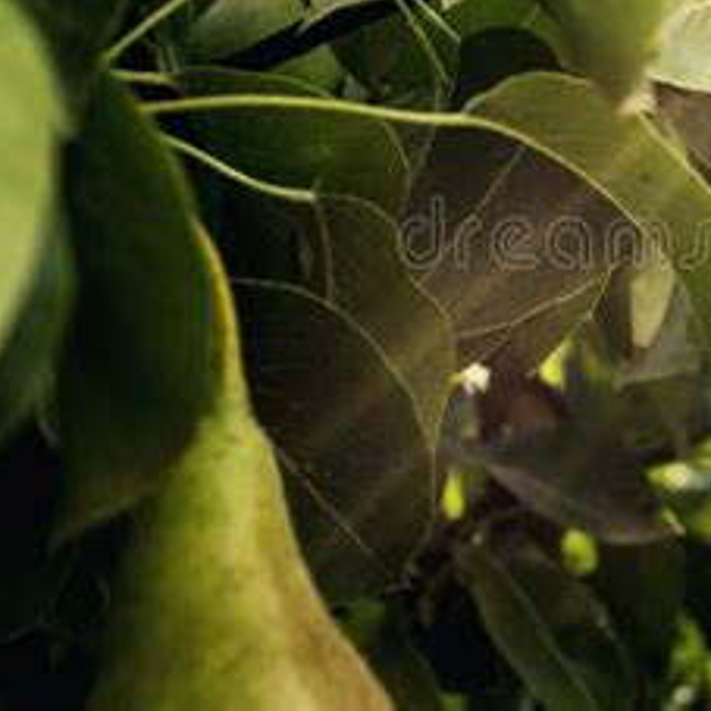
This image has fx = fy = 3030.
> Can you tell how far the green leaf at (129, 314) is from the camera?
0.483 meters
